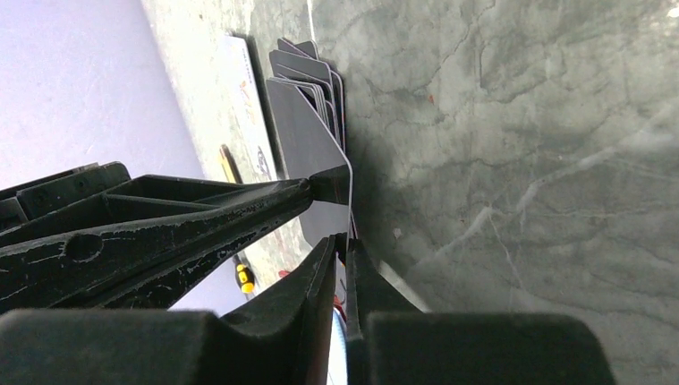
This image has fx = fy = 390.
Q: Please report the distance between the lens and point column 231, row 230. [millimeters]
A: ~143 mm
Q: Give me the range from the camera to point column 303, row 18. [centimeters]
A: ~13.8 cm
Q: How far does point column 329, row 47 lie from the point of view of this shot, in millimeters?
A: ~128 mm
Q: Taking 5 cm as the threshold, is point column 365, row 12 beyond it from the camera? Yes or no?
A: yes
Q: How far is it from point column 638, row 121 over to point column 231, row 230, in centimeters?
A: ~12.4 cm
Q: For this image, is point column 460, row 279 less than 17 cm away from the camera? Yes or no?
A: yes
